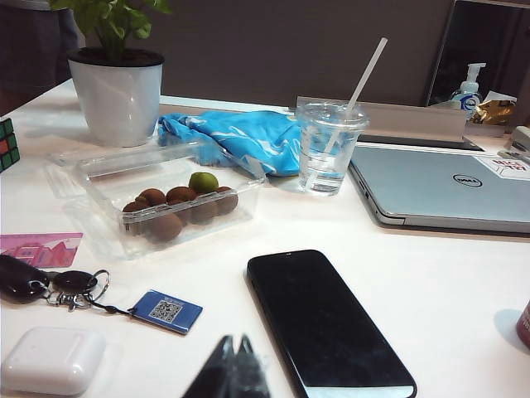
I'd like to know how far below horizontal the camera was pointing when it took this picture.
29°
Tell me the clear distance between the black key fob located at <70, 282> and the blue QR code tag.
4.3 cm
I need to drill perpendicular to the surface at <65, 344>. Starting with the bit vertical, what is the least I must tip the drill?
1°
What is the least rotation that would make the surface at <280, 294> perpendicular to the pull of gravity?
1°
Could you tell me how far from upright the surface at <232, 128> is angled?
87°
